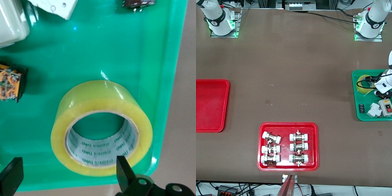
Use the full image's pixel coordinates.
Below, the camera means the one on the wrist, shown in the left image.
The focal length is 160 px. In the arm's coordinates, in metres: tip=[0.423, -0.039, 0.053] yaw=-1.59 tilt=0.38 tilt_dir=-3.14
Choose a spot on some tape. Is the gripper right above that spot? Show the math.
Tape: pixel (101, 128)
Going straight down, the gripper lands at: (71, 145)
Error right in the picture: about 0.042 m
Error up in the picture: about -0.008 m (as if seen from straight overhead; perspective puts the point's pixel above the landing spot)
Picture right, in the arm's axes = (cos(yaw), sin(yaw)) = (cos(-1.59), sin(-1.59)) = (-0.019, -1.000)
Picture up, in the arm's axes = (-sin(yaw), cos(yaw)) = (1.000, -0.019)
Move = error right * picture right + error up * picture up = 0.042 * (-0.019, -1.000) + (-0.008) * (1.000, -0.019) = (-0.009, -0.042) m
Target = tip + move = (0.423, -0.039) + (-0.009, -0.042) = (0.414, -0.081) m
Distance to move = sqrt((-0.009)^2 + (-0.042)^2) = 0.043 m
Lined up (within 0.02 m)? 0.043 >= 0.02, so no
